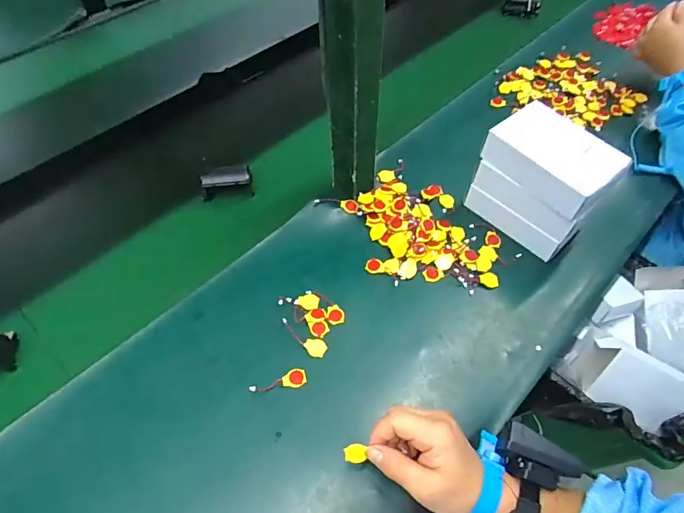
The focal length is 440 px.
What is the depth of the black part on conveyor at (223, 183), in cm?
59.8
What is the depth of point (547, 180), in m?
0.497
